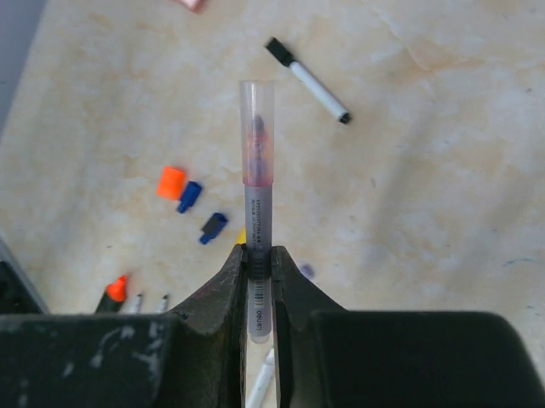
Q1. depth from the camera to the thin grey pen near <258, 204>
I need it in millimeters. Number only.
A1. 130

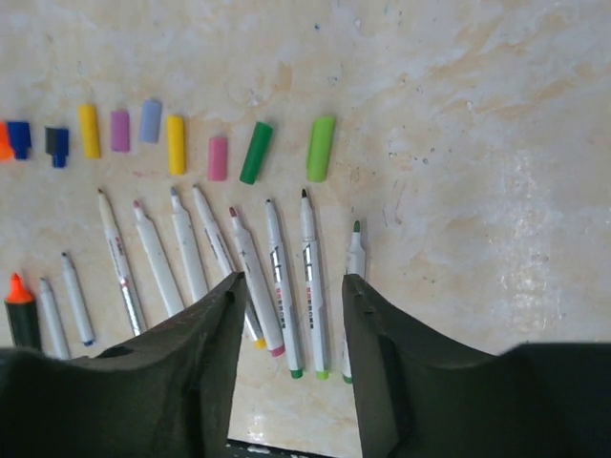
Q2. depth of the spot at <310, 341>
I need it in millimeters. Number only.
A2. 269

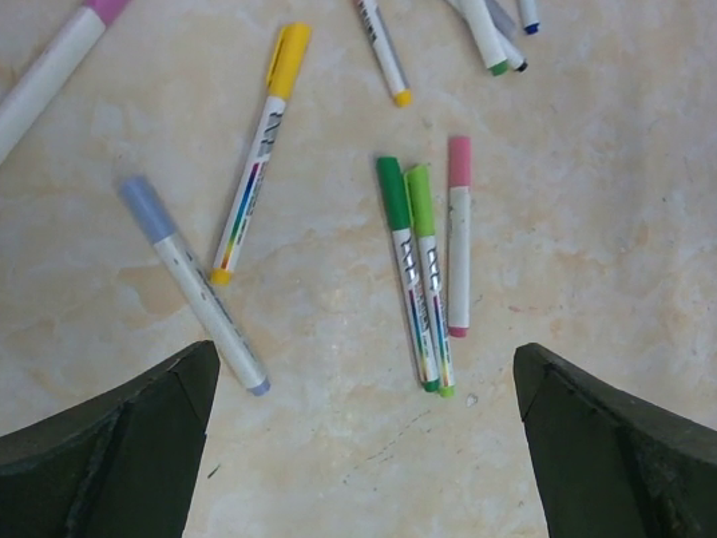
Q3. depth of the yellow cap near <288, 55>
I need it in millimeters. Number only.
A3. 272

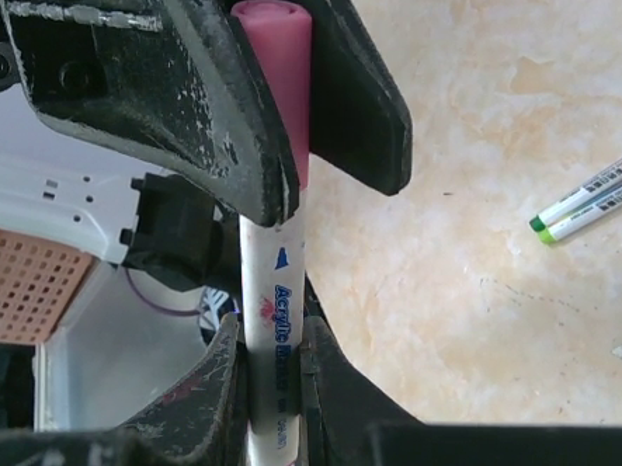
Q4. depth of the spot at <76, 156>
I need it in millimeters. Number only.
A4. 745

